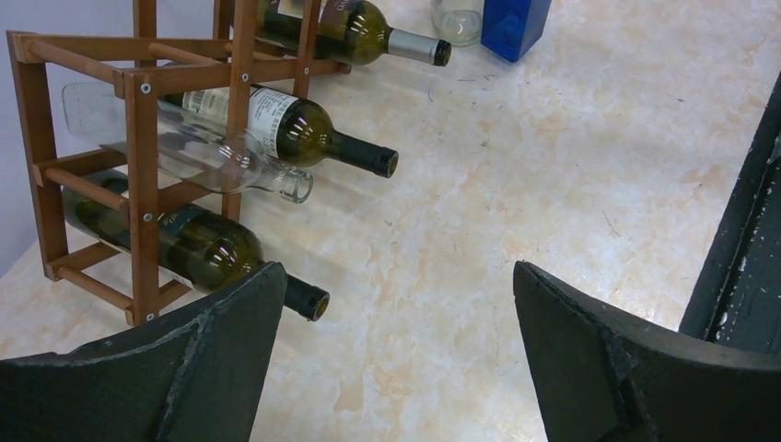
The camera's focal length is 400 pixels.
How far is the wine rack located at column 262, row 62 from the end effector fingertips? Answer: 340 mm.
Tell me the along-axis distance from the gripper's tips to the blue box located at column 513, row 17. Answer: 406 mm.
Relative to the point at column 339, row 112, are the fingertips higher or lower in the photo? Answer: Lower.
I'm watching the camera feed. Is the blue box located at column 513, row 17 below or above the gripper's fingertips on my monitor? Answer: Above.
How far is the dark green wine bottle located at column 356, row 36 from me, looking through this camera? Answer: 457 mm.
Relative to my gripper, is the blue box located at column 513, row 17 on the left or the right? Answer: Right.
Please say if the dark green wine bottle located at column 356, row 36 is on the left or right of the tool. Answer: Left.
